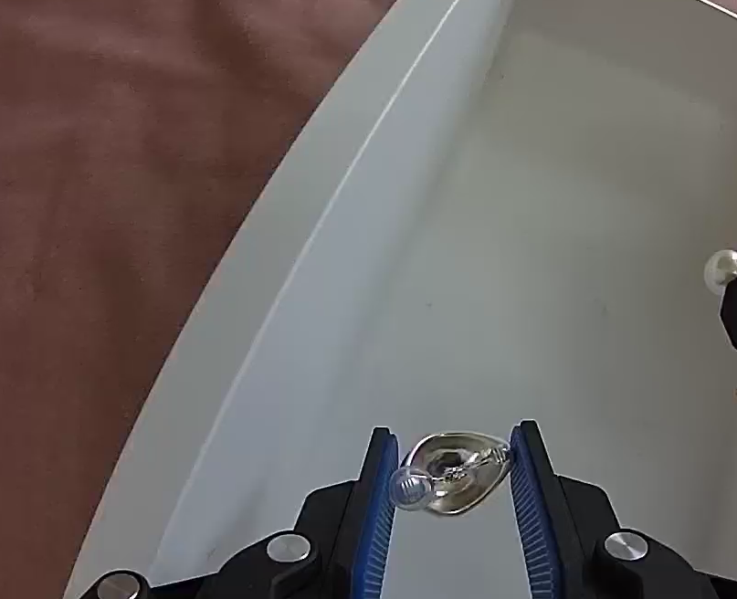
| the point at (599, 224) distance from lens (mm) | 214 |
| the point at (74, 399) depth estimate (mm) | 187 |
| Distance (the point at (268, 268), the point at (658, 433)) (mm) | 155 |
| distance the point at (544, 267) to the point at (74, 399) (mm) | 185 |
